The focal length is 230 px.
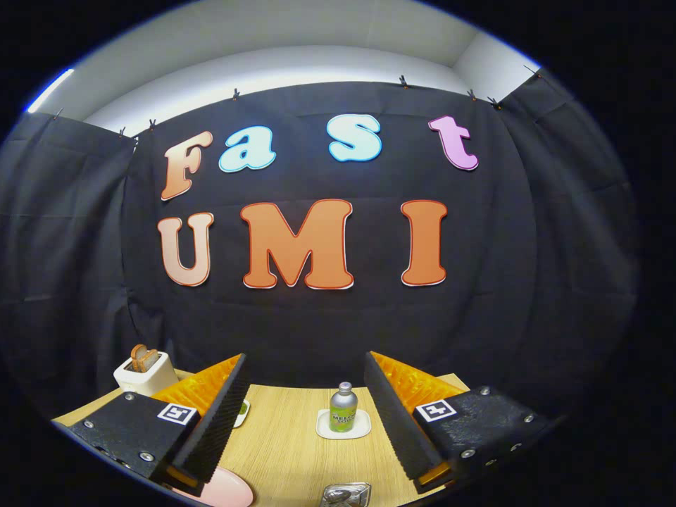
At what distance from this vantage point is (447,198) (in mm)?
684

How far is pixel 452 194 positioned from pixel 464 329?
521 mm

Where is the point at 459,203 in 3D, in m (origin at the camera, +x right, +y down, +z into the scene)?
(0.410, -0.191, 0.682)

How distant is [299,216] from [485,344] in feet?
2.809

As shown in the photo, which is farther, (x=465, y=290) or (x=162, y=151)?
(x=162, y=151)

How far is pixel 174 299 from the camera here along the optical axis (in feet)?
2.433

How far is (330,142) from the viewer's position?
2.310ft

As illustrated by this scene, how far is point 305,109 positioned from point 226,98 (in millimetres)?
447

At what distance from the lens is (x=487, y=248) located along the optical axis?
2.222 feet

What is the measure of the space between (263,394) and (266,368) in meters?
0.166

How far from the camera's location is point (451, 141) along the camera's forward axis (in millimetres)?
686

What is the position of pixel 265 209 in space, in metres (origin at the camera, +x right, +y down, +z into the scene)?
(-0.229, -0.165, 0.706)

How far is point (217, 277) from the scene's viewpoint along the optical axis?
28.51 inches

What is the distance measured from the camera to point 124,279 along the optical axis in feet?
2.377

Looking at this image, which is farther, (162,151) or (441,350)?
(162,151)

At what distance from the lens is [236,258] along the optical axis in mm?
718

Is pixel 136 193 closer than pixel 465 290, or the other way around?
pixel 465 290

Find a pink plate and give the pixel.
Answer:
[227, 489]

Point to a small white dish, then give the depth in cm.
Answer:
[362, 428], 38.6 cm
